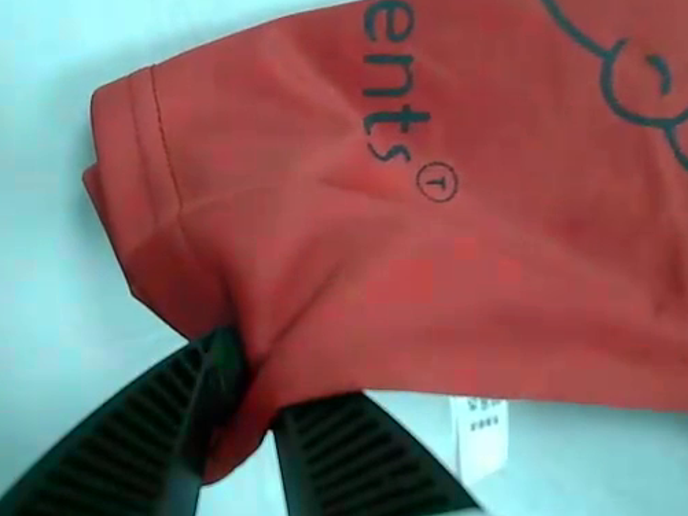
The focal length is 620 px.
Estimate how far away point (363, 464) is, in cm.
9.4
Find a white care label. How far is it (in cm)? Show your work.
Location: (478, 428)
Edge pixels: (455, 441), (507, 441)
Apparent size = 507 - 455 = 52 px
Physical size ~ 1.7 cm
Depth = focal length * physical size / apparent size = 620 * 1.7 / 52 = 20.3 cm
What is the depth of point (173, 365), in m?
0.118
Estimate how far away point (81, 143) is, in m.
0.179
